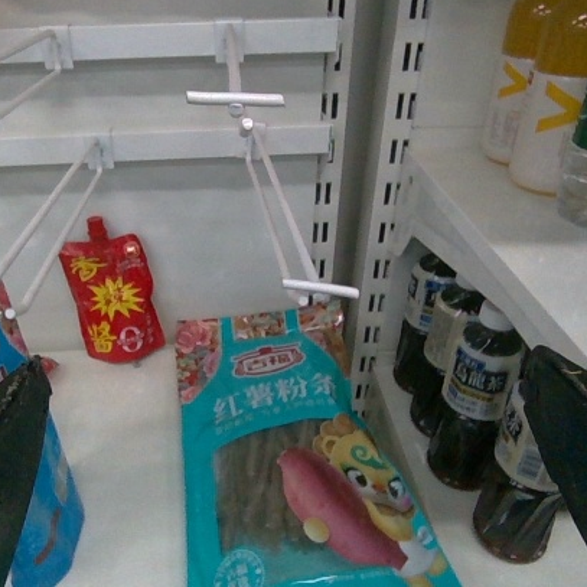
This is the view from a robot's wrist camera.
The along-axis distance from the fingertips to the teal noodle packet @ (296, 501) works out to 0.22m.
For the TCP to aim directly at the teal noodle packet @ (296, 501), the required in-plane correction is 0.05m to the right and 0.33m down.
